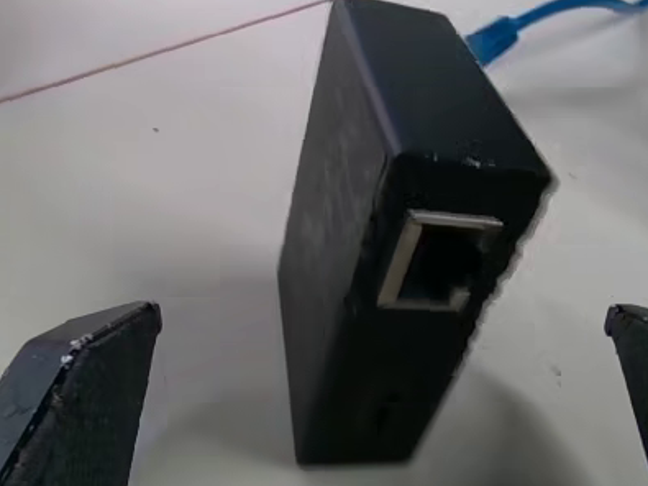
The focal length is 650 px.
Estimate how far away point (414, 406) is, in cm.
9.5
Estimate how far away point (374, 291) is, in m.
0.081
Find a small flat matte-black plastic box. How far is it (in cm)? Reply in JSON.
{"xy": [399, 230], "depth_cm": 7.6}
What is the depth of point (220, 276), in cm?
13.0
